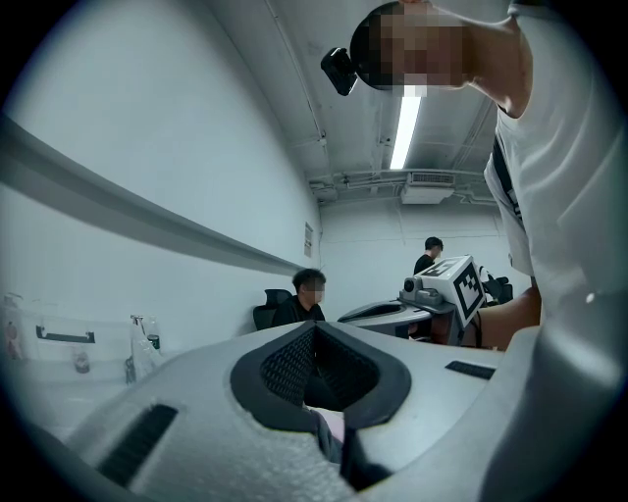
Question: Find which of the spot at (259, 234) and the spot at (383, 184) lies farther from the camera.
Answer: The spot at (383, 184)

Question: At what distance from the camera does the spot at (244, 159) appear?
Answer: Around 38.8 inches

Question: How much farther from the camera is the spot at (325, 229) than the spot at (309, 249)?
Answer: Around 23.1 inches

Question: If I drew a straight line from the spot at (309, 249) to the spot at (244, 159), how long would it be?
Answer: Around 63.8 inches

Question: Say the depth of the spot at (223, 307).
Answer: Around 37.3 inches

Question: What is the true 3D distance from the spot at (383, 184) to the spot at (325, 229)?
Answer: Around 54.9 inches

